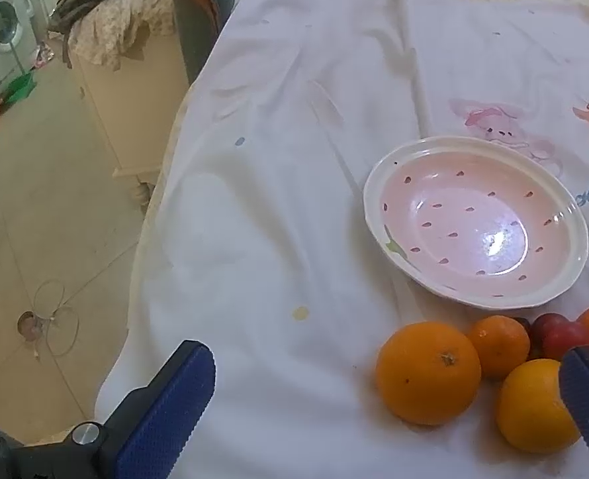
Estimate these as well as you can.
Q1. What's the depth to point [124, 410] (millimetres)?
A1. 81 millimetres

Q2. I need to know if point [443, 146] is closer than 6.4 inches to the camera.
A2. nope

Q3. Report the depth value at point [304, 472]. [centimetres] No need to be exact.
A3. 20 centimetres

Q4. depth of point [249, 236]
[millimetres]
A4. 315 millimetres

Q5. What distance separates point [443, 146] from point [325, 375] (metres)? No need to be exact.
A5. 0.25 metres

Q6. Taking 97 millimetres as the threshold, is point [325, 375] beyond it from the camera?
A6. yep

